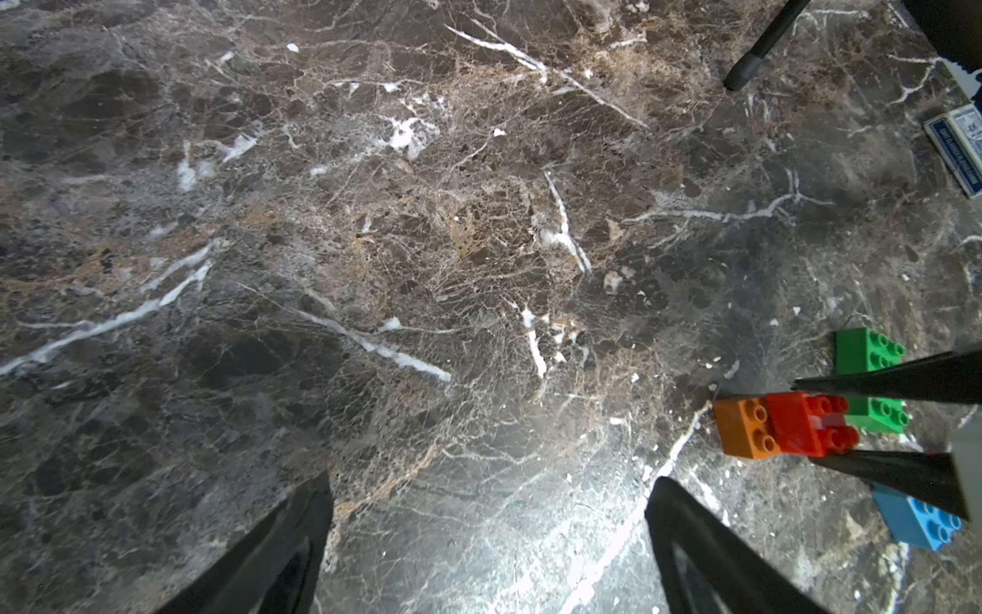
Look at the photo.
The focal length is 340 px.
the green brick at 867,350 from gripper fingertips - 0.319 m
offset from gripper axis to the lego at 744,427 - Right: 0.156 m and down: 0.069 m
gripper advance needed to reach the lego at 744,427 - 0.088 m
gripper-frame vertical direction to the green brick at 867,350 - Down
